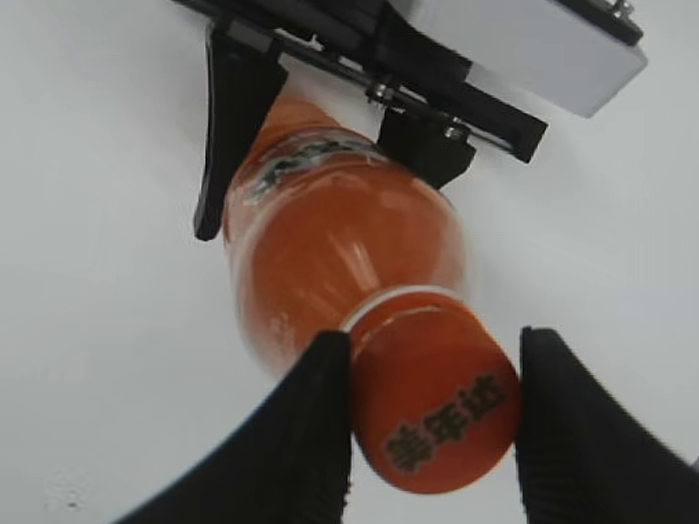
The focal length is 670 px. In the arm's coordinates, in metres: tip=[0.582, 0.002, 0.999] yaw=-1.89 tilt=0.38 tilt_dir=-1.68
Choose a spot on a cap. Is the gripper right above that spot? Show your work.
Cap: at (433, 412)
Where the gripper would land: (438, 385)
Gap right in the picture: about -0.006 m
Gap up in the picture: about 0.002 m
Picture right, in the arm's axes = (cos(yaw), sin(yaw)) = (cos(-1.89), sin(-1.89)) = (-0.314, -0.949)
Picture up, in the arm's axes = (-sin(yaw), cos(yaw)) = (0.949, -0.314)
Move = gap right * picture right + gap up * picture up = -0.006 * (-0.314, -0.949) + 0.002 * (0.949, -0.314) = (0.004, 0.005) m
Target = tip + move = (0.582, 0.002) + (0.004, 0.005) = (0.586, 0.007) m
Distance to move = sqrt(0.004^2 + 0.005^2) = 0.006 m
Lined up (within 0.02 m)? 0.006 < 0.02, so yes
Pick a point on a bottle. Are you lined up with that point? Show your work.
Bottle: at (339, 242)
Where the gripper would land: (438, 385)
Gap right in the picture: about -0.008 m
Gap up in the picture: about 0.016 m
Picture right, in the arm's axes = (cos(yaw), sin(yaw)) = (cos(-1.89), sin(-1.89)) = (-0.314, -0.949)
Picture up, in the arm's axes = (-sin(yaw), cos(yaw)) = (0.949, -0.314)
Move = gap right * picture right + gap up * picture up = -0.008 * (-0.314, -0.949) + 0.016 * (0.949, -0.314) = (0.018, 0.003) m
Target = tip + move = (0.582, 0.002) + (0.018, 0.003) = (0.600, 0.005) m
Distance to move = sqrt(0.018^2 + 0.003^2) = 0.018 m
Lined up (within 0.02 m)? 0.018 < 0.02, so yes
